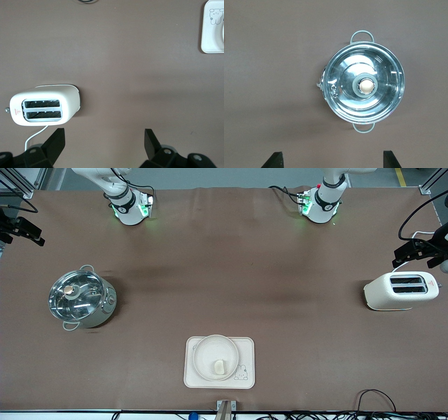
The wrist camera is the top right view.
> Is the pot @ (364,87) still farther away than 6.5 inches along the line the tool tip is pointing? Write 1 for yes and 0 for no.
1
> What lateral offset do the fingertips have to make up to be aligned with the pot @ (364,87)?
Right 6.5 centimetres.
